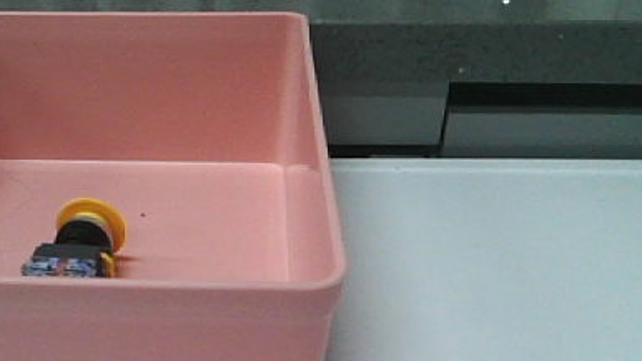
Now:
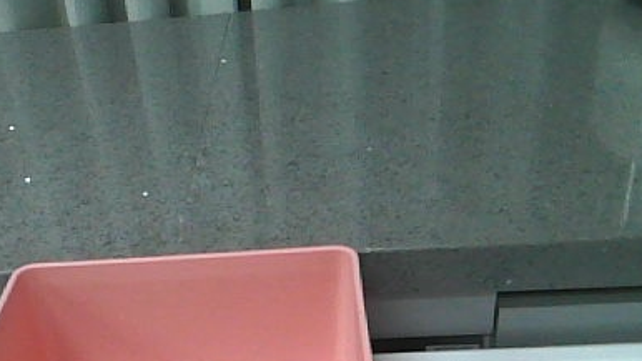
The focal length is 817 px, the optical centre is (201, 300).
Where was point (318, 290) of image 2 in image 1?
[262, 62]
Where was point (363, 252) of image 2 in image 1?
[313, 23]
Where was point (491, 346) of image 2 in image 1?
[437, 156]
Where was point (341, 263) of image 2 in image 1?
[290, 32]
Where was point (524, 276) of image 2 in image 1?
[477, 66]
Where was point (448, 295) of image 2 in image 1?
[397, 88]
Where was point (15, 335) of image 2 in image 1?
out of view
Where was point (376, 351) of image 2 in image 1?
hidden
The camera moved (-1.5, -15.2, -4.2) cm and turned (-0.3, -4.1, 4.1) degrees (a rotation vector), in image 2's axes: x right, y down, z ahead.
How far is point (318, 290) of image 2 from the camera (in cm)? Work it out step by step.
Same point in image 1: (262, 62)
Lens distortion: small
Corrected for the turn = (262, 62) rotated by (0.3, 4.1, -4.1) degrees = (304, 50)
Disparity in y = 50 − 290 = -240 px
Pixels from centre = 50 − 300 = -250 px
Depth = (focal length × move down − pixels from centre × move ahead) ÷ disparity = (817 × (-15.2) − (-250) × (-4.2)) ÷ (-240) = (-12418.4 − 1050) ÷ (-240) = -13468.4 ÷ (-240) = 56.1 cm
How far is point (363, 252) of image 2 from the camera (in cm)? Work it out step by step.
Same point in image 1: (313, 23)
Lens distortion: small
Corrected for the turn = (313, 23) rotated by (0.3, 4.1, -4.1) degrees = (353, 5)
Disparity in y = 5 − 252 = -247 px
Pixels from centre = 5 − 300 = -295 px
Depth = (focal length × move down − pixels from centre × move ahead) ÷ disparity = (817 × (-15.2) − (-295) × (-4.2)) ÷ (-247) = (-12418.4 − 1239) ÷ (-247) = -13657.4 ÷ (-247) = 55.3 cm
